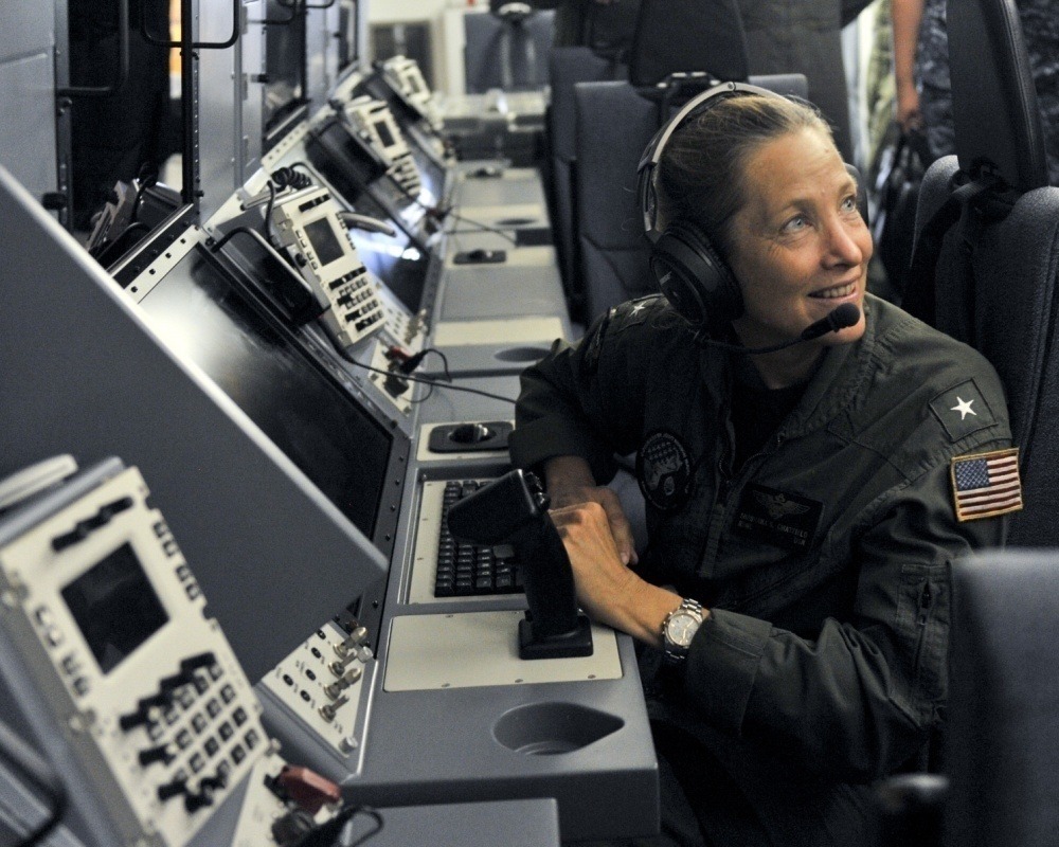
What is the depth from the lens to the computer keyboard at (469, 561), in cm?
137.5
